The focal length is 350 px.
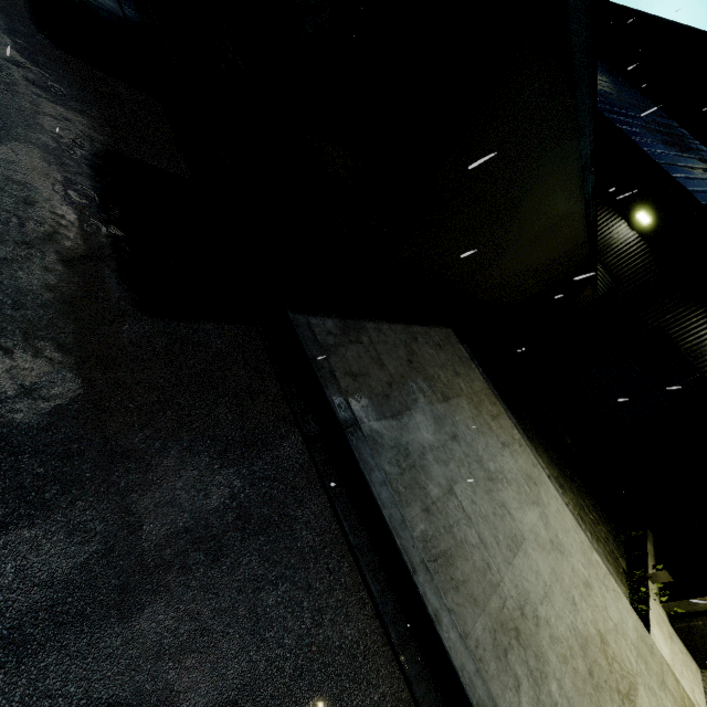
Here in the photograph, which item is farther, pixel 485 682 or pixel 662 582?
pixel 662 582

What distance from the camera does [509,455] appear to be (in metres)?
7.02

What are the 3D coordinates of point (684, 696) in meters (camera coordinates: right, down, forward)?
(5.77, 5.98, 6.17)

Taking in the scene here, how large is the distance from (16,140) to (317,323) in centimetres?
389

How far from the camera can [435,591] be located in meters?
3.78

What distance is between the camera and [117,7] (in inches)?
290

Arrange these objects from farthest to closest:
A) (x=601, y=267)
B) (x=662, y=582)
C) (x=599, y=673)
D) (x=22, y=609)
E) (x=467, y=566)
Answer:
(x=601, y=267) > (x=662, y=582) > (x=599, y=673) > (x=467, y=566) > (x=22, y=609)

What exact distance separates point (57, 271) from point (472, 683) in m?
5.59

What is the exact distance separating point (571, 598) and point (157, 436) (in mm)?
6490

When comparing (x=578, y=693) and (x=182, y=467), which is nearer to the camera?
(x=182, y=467)

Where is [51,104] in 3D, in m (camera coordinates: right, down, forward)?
(-3.85, -3.17, 4.50)

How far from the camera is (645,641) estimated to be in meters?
6.38

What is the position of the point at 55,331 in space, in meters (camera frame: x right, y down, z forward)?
(-2.54, -0.18, 3.01)

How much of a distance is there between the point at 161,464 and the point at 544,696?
4.88m

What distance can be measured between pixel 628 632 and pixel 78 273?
31.8 ft

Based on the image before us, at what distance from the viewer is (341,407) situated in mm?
4457

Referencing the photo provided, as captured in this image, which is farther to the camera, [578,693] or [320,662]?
[578,693]

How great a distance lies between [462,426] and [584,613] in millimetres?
3329

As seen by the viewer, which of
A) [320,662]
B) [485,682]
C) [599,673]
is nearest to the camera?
[320,662]

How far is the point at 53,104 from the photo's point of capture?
14.9ft

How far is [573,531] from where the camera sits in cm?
698

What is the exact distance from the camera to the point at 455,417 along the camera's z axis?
21.0ft

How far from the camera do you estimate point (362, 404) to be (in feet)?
15.8
